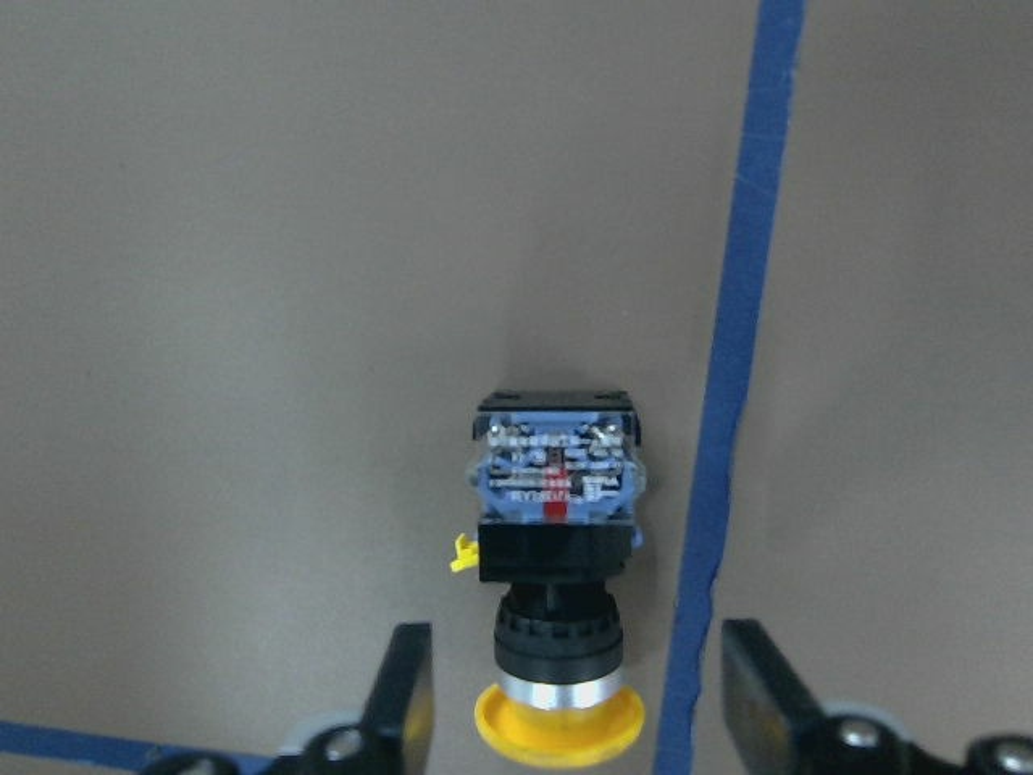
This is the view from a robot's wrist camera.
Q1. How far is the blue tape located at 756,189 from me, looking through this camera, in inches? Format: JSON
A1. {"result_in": 6.5}

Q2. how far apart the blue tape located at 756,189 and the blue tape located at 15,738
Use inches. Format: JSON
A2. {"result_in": 9.5}

